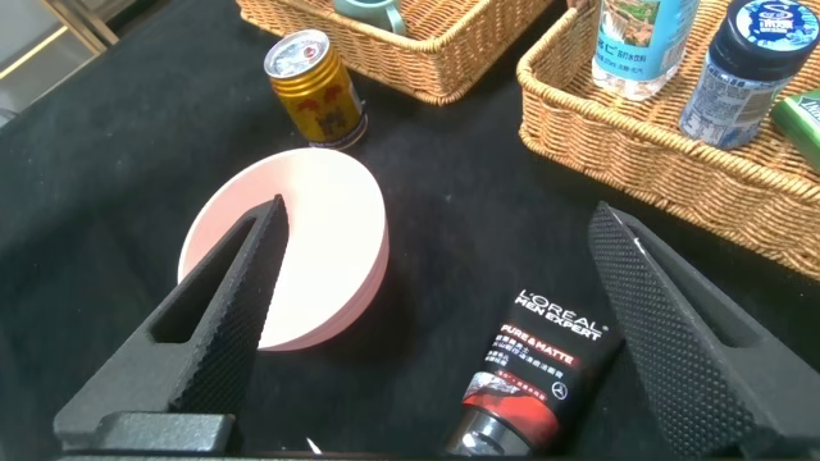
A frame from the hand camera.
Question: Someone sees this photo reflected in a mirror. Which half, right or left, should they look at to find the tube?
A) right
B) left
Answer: B

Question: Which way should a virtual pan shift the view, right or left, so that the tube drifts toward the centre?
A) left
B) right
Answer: B

